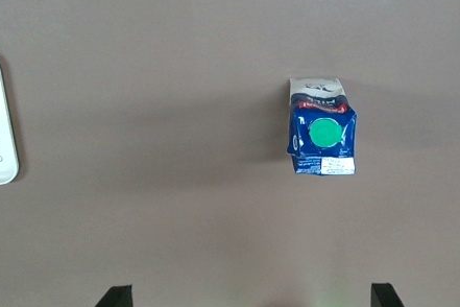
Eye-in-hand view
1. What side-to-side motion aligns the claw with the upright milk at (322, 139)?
6.1 cm to the right, more or less.
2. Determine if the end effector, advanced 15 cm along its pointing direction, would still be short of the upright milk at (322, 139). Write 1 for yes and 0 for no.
1
